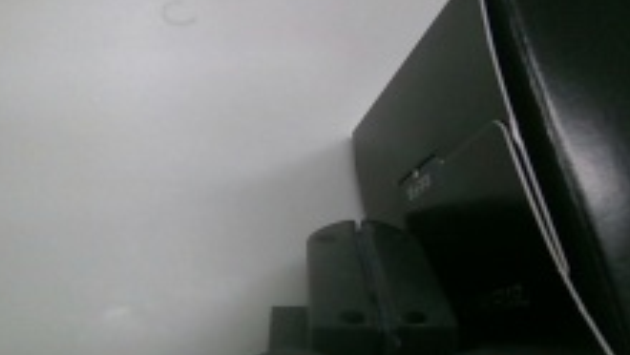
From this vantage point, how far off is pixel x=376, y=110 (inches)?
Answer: 3.8 in.
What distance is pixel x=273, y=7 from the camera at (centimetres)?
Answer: 13.3 cm.
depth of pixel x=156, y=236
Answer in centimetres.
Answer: 11.4 cm.
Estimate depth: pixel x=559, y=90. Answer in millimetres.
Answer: 64 mm.
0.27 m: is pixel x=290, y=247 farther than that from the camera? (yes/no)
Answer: No.
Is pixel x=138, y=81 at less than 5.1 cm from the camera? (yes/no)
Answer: No.
